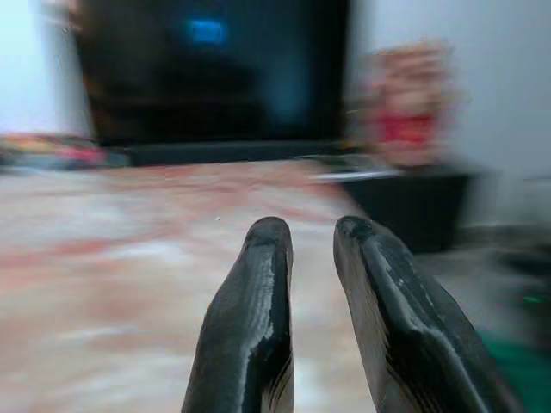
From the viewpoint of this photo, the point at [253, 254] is 2.9 inches away.
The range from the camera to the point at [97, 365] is 11.5 inches.
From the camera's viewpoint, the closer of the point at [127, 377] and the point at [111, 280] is the point at [127, 377].
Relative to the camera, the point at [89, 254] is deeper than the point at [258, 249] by 15.0 inches.
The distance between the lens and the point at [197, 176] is 33.2 inches.
